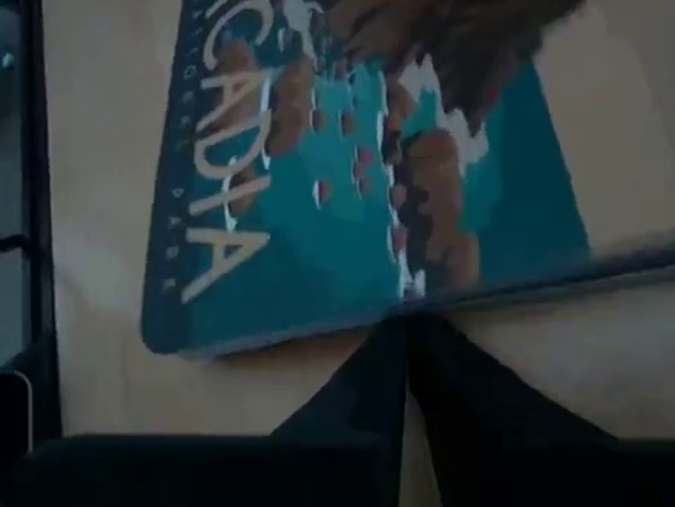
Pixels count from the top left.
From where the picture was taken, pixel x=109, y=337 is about 16.8 centimeters away.
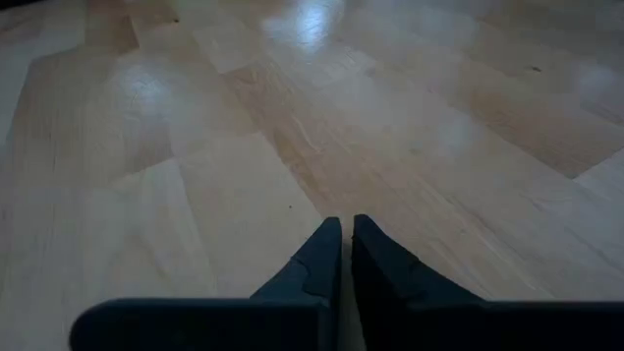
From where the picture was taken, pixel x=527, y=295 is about 9.1 centimeters away.
